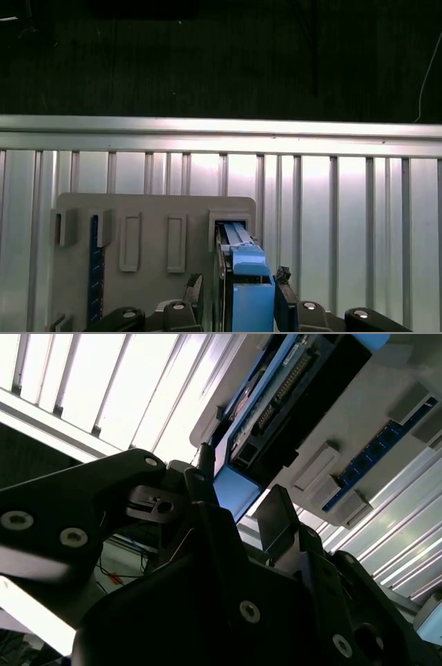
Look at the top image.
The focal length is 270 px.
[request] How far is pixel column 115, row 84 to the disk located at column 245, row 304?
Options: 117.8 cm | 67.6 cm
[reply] 117.8 cm
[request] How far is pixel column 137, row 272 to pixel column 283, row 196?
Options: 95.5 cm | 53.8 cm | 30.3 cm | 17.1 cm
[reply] 17.1 cm
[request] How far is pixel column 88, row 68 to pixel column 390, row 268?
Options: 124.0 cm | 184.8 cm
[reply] 124.0 cm
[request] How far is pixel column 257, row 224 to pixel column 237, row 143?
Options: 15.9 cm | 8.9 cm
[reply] 8.9 cm
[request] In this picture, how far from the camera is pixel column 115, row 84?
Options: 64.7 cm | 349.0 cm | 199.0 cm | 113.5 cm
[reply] 113.5 cm
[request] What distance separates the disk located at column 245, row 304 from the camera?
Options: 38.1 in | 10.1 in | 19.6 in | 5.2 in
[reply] 5.2 in
